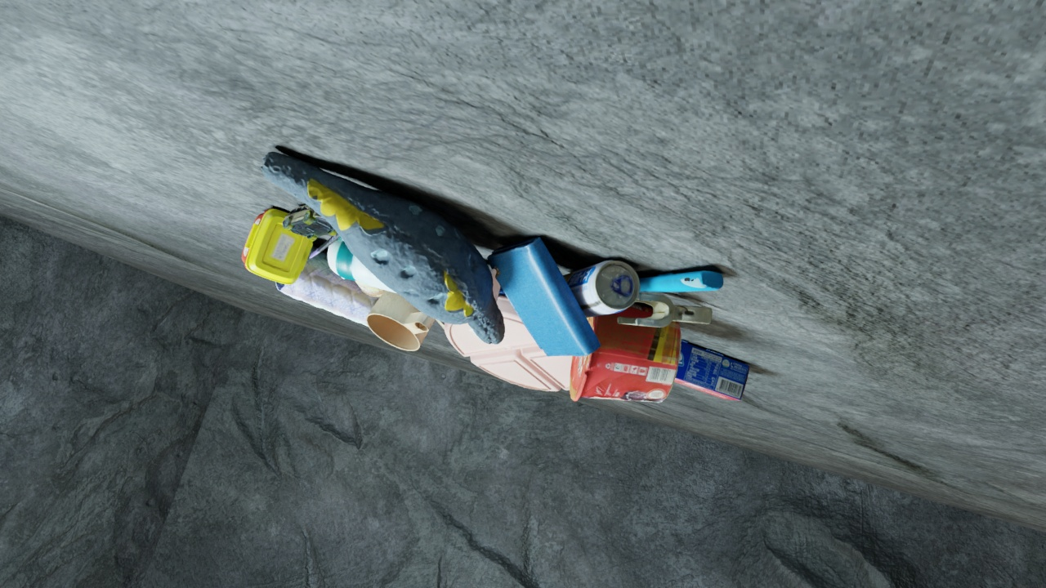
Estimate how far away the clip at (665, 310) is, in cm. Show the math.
Edges: (617, 321), (711, 311)
Actual size ≈ 10.3 cm
Size in pixels = √((711 - 617)² + (321 - 311)²) = 95 px
Focal length ≈ 750 px
Distance = focal length · actual size / size in pixels = 750 · 10.3 / 95 = 81.3 cm
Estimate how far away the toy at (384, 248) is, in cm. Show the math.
Edges: (270, 152), (504, 334)
Actual size ≈ 31.0 cm
Size in pixels = √((504 - 270)² + (334 - 152)²) = 296 px
Distance = focal length · actual size / size in pixels = 750 · 31.0 / 296 = 78.5 cm
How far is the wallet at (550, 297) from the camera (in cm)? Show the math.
Edges: (511, 246), (576, 356)
Actual size ≈ 13.6 cm
Size in pixels = √((576 - 511)² + (356 - 246)²) = 128 px
Distance = focal length · actual size / size in pixels = 750 · 13.6 / 128 = 79.7 cm
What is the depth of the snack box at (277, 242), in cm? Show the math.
Edges: (286, 211), (260, 276)
Actual size ≈ 9.6 cm
Size in pixels = √((286 - 260)² + (276 - 211)²) = 70 px
Distance = focal length · actual size / size in pixels = 750 · 9.6 / 70 = 102.9 cm
